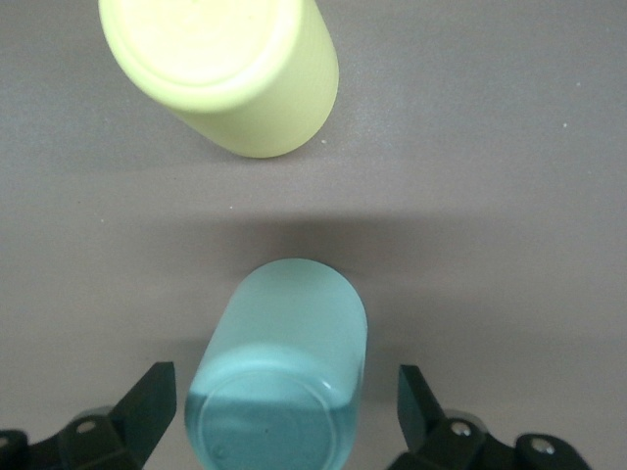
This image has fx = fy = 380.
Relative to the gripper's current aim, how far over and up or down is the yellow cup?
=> 0.9 cm left, 11.1 cm up
